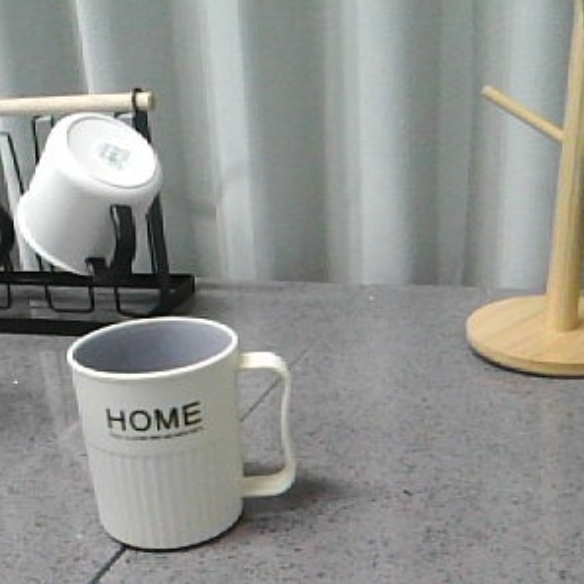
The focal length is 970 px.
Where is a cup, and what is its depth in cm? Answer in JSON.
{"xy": [154, 380], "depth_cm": 43.6}
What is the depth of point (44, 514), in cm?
52.5
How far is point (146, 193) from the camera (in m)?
0.71
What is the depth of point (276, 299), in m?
0.82
